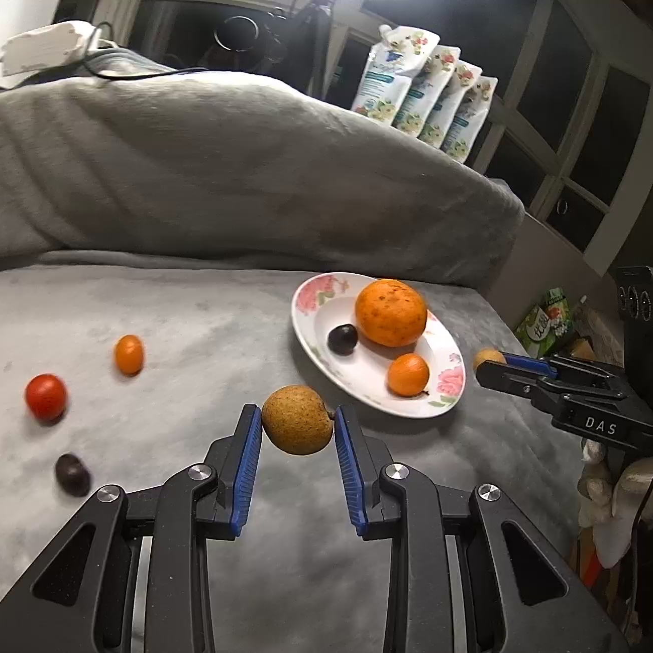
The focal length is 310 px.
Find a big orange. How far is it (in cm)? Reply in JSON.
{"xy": [389, 311], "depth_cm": 26.3}
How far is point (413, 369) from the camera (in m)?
0.243
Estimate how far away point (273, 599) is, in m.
0.121
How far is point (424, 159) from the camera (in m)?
0.299
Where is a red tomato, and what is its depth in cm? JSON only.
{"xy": [46, 395], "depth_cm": 14.4}
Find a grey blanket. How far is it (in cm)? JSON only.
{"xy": [238, 169], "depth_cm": 24.7}
